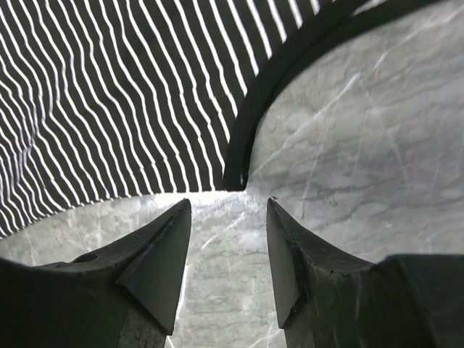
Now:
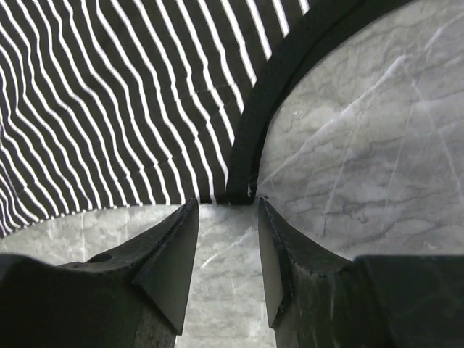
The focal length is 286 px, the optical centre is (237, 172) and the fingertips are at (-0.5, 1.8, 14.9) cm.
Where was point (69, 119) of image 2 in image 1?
[94, 122]
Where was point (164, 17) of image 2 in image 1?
[175, 41]
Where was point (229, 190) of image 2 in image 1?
[226, 179]
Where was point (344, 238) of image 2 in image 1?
[319, 220]
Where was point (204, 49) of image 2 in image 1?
[207, 67]
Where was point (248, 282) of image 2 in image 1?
[241, 260]
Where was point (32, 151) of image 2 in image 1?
[60, 148]
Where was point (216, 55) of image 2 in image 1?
[216, 71]
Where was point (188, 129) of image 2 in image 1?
[192, 130]
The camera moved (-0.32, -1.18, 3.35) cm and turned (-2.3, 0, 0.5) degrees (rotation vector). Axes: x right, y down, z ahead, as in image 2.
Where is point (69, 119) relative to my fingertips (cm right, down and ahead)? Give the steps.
Match in image 1: (94, 122)
Lens distortion: small
Corrected for the turn = (94, 122) rotated by (2.3, 0, -0.5) degrees = (92, 111)
Disparity in x = 92 - 69 = 23 px
Pixels from centre = 92 - 237 = -145 px
Depth = (focal length × move right - pixels from centre × move ahead) / disparity = (286 × (-0.32) - (-145) × 3.35) / 23 = (-91.52 - (-485.75)) / 23 = 394.23 / 23 = 17.1 cm
Right of the camera = (x - centre x) × depth / focal length = (69 - 237) × 17.1 / 286 = -10.0 cm
Down from the camera = (y - centre y) × depth / focal length = (119 - 172) × 17.1 / 286 = -3.2 cm
From the fingertips = (right, down, depth) - fingertips = (-10.0, -3.2, 17.1) - (-0.5, 1.8, 14.9) = (-9.5, -5.0, 2.2) cm
Between the fingers? no
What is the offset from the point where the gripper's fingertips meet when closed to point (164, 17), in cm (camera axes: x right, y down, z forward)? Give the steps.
Match in image 1: (175, 41)
Lens distortion: small, but the shift is too small to rely on once the turn is undone
Depth by eye ≈ 13.2 cm
Right of the camera = (x - centre x) × depth / focal length = (164 - 237) × 13.2 / 286 = -3.4 cm
Down from the camera = (y - centre y) × depth / focal length = (17 - 172) × 13.2 / 286 = -7.2 cm
From the fingertips = (right, down, depth) - fingertips = (-3.4, -7.2, 13.2) - (-0.5, 1.8, 14.9) = (-2.9, -9.0, -1.7) cm
Between the fingers? no
